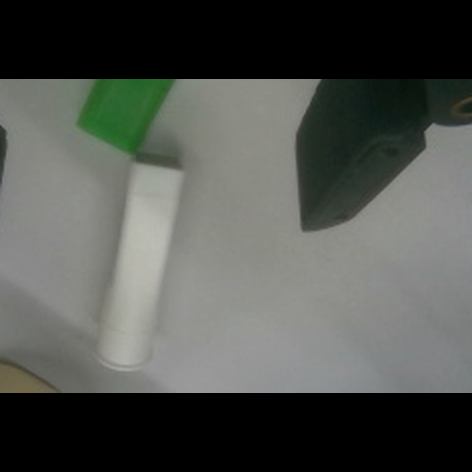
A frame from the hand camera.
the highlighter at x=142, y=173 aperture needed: 19 millimetres
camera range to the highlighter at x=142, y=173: 156 millimetres
